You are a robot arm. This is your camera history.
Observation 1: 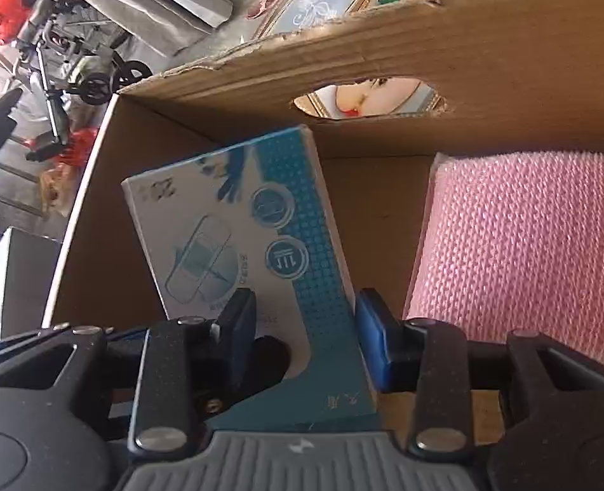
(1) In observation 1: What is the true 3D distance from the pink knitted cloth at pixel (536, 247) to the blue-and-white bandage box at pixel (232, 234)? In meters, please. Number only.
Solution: 0.116
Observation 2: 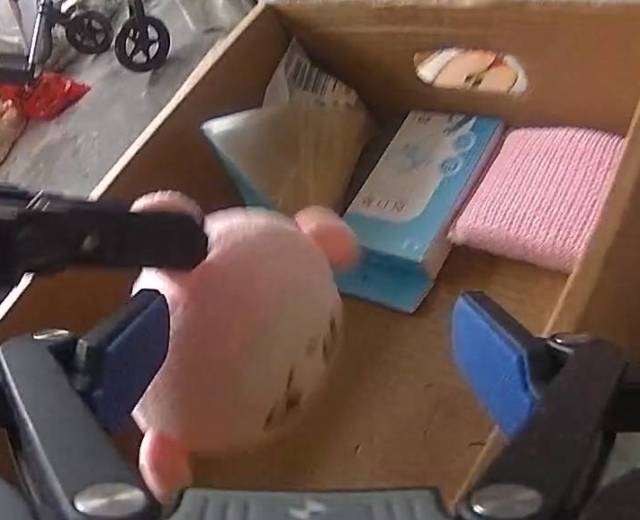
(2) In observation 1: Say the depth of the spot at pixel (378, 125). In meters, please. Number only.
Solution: 0.234
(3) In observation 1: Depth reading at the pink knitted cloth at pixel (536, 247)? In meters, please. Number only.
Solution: 0.170
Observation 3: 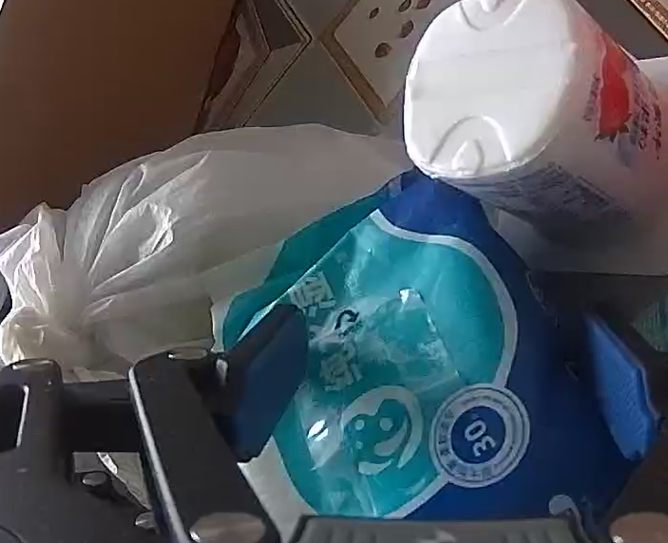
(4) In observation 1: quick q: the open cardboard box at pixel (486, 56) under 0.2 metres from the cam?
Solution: yes
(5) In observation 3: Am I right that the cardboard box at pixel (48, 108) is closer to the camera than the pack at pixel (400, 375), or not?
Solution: no
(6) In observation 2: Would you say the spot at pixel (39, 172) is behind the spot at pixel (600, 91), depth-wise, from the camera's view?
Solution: yes
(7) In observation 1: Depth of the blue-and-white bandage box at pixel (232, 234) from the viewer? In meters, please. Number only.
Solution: 0.137
